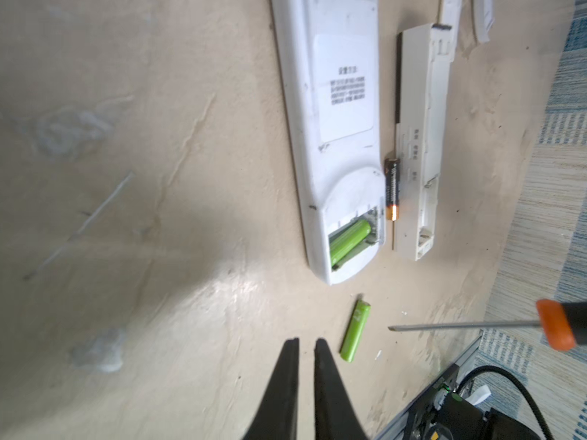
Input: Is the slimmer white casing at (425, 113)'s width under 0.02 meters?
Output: no
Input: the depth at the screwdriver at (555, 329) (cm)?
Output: 9.9 centimeters
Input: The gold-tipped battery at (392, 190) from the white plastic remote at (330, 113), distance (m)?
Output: 0.088 meters
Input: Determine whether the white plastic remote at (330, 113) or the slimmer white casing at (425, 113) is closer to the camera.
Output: the white plastic remote
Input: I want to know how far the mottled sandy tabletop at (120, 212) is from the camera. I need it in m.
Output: 0.083 meters
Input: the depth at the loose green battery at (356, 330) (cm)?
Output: 19.0 centimeters
